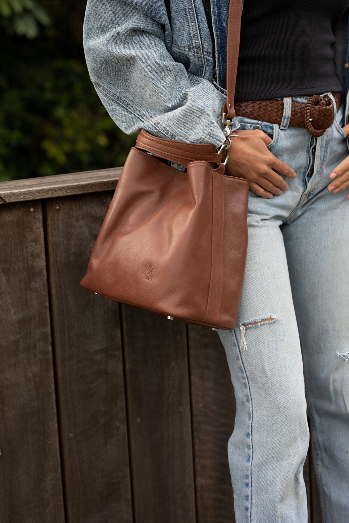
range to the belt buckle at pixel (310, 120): 131 centimetres
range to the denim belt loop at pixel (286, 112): 131 centimetres
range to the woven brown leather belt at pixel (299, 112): 131 centimetres
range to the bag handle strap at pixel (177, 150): 128 centimetres
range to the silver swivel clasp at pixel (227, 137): 130 centimetres
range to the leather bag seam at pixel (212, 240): 128 centimetres
